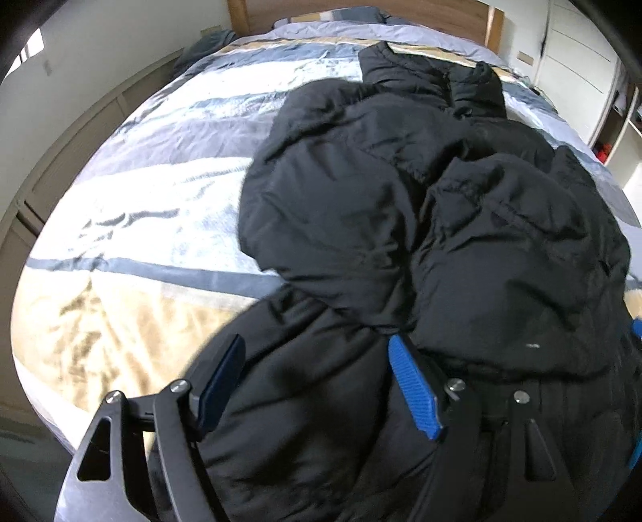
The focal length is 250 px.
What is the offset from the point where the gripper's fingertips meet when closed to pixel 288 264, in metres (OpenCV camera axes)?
(-0.019, -0.038, 0.032)

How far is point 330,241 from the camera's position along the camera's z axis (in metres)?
0.16

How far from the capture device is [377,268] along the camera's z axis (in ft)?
0.48

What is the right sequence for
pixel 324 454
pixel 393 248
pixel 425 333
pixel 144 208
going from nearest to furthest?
pixel 324 454 < pixel 425 333 < pixel 393 248 < pixel 144 208

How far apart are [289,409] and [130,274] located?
0.22m

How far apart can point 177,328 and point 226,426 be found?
103mm

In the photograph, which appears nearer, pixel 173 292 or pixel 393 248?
pixel 393 248

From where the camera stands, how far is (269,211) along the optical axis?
0.597 ft

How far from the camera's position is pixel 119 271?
0.699 ft

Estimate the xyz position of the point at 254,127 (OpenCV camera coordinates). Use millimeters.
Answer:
(-97, -219, 327)

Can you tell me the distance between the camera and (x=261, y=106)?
1.217ft

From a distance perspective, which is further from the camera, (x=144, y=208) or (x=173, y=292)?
(x=144, y=208)

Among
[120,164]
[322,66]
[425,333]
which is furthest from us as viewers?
[322,66]

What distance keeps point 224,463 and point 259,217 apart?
0.560ft

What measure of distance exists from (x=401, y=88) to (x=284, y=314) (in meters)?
0.37

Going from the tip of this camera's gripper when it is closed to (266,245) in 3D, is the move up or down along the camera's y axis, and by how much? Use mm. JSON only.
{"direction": "up", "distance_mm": 52}

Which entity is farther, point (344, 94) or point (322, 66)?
point (322, 66)

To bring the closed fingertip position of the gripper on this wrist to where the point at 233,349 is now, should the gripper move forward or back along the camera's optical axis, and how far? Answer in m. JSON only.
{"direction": "back", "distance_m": 0.033}

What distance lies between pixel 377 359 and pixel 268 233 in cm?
11.3

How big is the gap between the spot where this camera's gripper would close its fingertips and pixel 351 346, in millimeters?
23

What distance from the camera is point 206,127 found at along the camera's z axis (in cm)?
34.6

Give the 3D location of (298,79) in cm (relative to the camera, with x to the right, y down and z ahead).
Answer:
(-4.4, -43.4, 44.1)

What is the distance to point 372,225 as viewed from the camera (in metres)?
0.15

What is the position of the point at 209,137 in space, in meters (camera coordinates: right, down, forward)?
(-0.171, -0.208, 0.324)

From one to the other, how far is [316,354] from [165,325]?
141 millimetres

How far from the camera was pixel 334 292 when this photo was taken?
0.15 m

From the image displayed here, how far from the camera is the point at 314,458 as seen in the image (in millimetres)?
101
